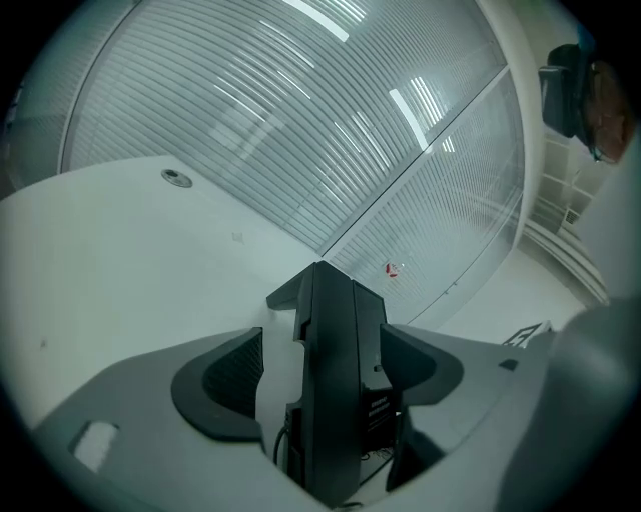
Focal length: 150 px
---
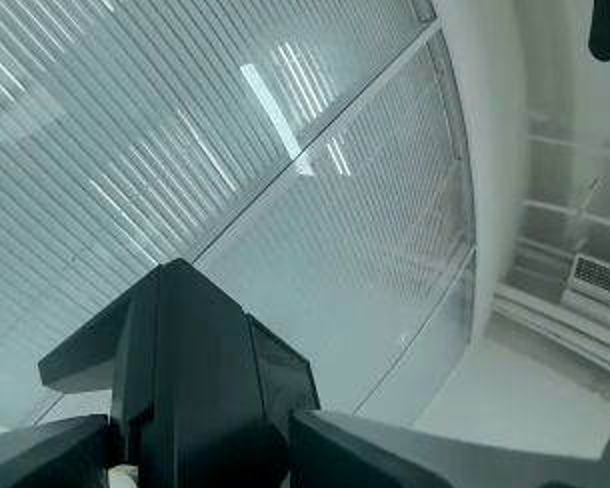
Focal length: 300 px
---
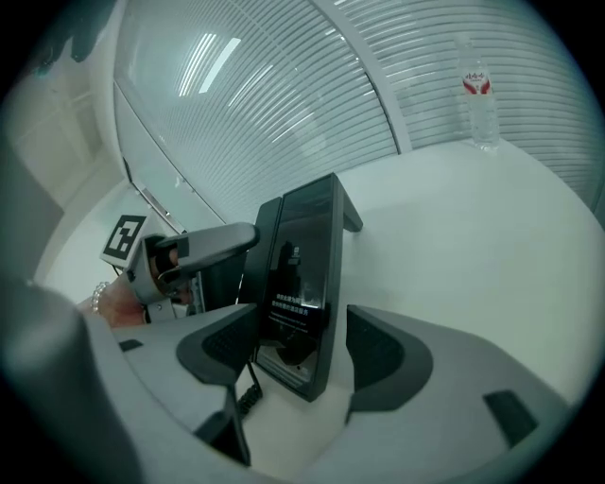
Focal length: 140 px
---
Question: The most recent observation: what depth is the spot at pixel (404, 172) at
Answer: 25.6 cm

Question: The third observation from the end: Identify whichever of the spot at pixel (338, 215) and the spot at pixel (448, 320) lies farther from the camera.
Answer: the spot at pixel (448, 320)

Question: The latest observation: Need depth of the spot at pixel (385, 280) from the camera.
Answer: 15.9 cm

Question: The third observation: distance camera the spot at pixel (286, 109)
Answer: 35.7 cm

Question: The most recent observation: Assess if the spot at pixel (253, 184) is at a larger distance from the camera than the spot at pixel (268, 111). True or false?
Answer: true

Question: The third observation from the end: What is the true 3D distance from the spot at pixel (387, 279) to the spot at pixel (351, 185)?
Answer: 34.5 cm

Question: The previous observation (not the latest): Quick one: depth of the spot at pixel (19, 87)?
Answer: 28.9 cm

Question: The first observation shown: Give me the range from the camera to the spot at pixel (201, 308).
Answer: 12.4 cm

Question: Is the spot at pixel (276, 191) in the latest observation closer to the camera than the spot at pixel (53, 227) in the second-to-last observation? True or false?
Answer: false

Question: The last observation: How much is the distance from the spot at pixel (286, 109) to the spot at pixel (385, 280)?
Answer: 52.4 cm

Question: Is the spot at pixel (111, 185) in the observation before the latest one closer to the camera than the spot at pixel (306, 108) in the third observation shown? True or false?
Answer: false

